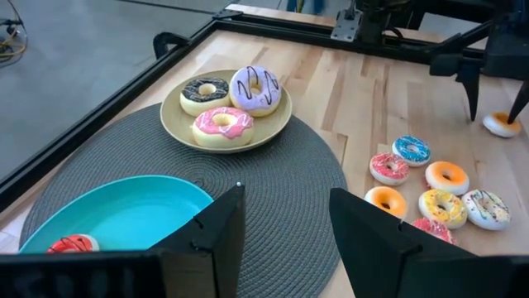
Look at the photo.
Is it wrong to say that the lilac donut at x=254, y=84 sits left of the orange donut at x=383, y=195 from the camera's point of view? No
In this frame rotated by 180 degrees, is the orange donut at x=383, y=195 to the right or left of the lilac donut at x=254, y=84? Left
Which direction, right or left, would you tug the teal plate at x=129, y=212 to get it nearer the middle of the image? Right
